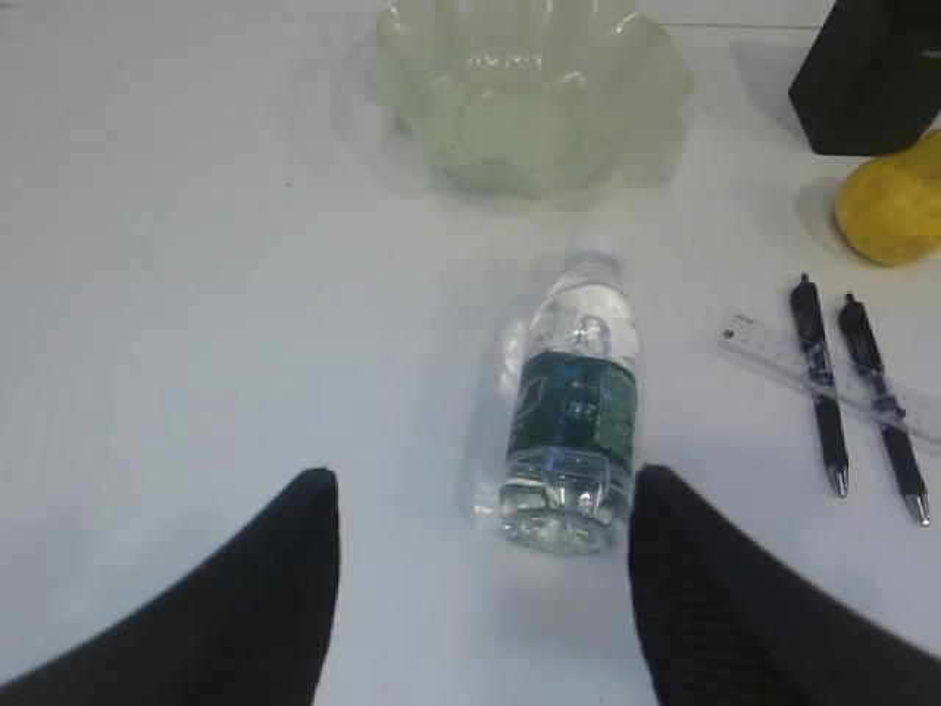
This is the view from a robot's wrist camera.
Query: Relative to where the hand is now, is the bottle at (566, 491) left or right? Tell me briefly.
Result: For the bottle at (566, 491), it's right.
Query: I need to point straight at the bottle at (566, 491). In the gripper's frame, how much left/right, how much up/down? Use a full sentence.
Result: Move the gripper 3.8 centimetres to the right and 10.6 centimetres down.
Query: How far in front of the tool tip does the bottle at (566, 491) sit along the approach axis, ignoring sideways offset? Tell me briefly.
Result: Around 16.8 centimetres to go.
